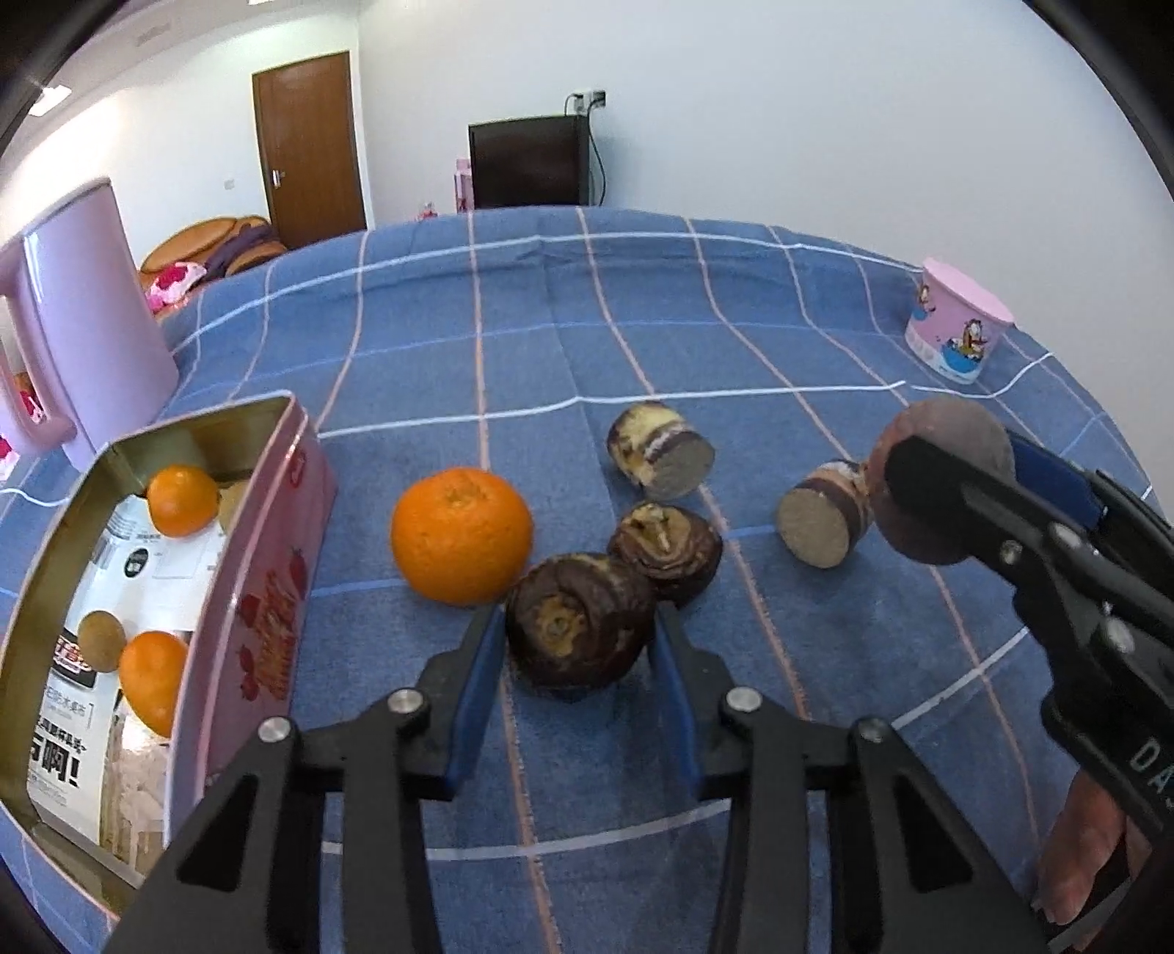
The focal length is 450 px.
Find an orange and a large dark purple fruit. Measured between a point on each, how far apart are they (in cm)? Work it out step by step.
Orange: pixel (462, 528), depth ≈ 12.5 cm
Large dark purple fruit: pixel (580, 617), depth ≈ 10.6 cm
Difference across the image ≈ 3.9 cm
Depth difference = 12.5 - 10.6 = 1.9 cm
Distance = √(difference across the image² + depth difference²) = √(3.9² + 1.9²) = 4.3 cm
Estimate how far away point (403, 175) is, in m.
2.419
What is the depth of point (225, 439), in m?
0.160
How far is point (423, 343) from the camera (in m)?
0.266
